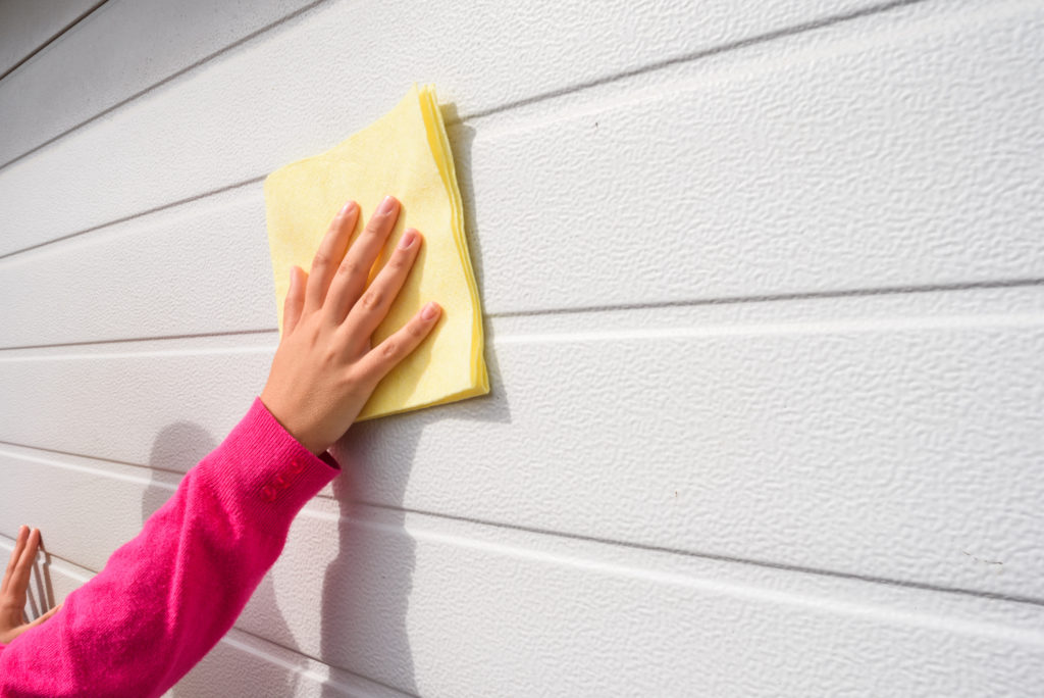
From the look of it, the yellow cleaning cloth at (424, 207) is 54cm from the camera.
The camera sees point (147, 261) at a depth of 77cm.
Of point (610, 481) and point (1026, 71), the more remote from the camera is point (610, 481).
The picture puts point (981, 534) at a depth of 40cm.
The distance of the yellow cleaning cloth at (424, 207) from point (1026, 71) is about 33cm.
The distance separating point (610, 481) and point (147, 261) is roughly 50cm.
